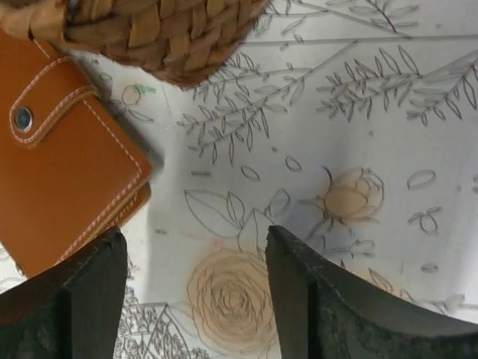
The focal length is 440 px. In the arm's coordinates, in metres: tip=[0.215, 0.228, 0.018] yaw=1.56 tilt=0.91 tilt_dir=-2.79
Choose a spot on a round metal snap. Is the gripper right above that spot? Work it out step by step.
Round metal snap: at (20, 113)
Going straight down, the gripper lands at: (212, 231)
Gap right in the image: about -0.075 m
Gap up in the image: about 0.046 m
Image right, in the arm's axes = (cos(yaw), sin(yaw)) = (cos(1.56), sin(1.56)) = (0.011, 1.000)
Image up, in the arm's axes = (-sin(yaw), cos(yaw)) = (-1.000, 0.011)
Move = gap right * image right + gap up * image up = -0.075 * (0.011, 1.000) + 0.046 * (-1.000, 0.011) = (-0.047, -0.074) m
New position = tip + move = (0.215, 0.228) + (-0.047, -0.074) = (0.168, 0.154) m
Distance to move = sqrt((-0.047)^2 + (-0.074)^2) = 0.088 m
Lined up (within 0.02 m)? 0.088 >= 0.02, so no
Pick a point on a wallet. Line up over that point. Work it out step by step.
Wallet: at (47, 163)
Going straight down, the gripper lands at: (212, 231)
Gap right in the image: about -0.063 m
Gap up in the image: about 0.025 m
Image right, in the arm's axes = (cos(yaw), sin(yaw)) = (cos(1.56), sin(1.56)) = (0.011, 1.000)
Image up, in the arm's axes = (-sin(yaw), cos(yaw)) = (-1.000, 0.011)
Move = gap right * image right + gap up * image up = -0.063 * (0.011, 1.000) + 0.025 * (-1.000, 0.011) = (-0.026, -0.063) m
New position = tip + move = (0.215, 0.228) + (-0.026, -0.063) = (0.189, 0.165) m
Distance to move = sqrt((-0.026)^2 + (-0.063)^2) = 0.068 m
Lined up already (within 0.02 m)? 0.068 >= 0.02, so no
